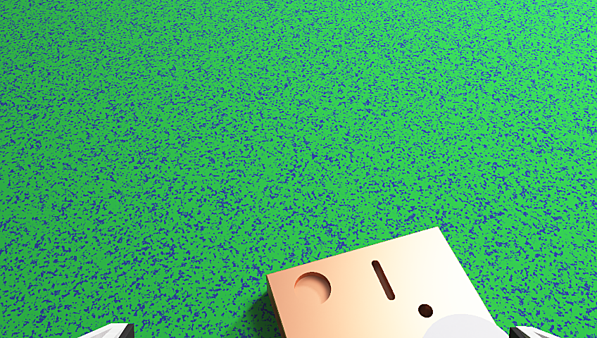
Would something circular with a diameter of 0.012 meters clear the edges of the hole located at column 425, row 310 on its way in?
No.
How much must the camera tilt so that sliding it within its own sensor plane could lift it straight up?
50 deg.
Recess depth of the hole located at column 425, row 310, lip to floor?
0.013 meters.
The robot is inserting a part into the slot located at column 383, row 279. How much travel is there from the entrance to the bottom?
0.005 meters.
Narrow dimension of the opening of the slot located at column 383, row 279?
0.005 meters.
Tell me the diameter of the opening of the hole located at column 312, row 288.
0.020 meters.
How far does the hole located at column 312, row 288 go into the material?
0.004 meters.
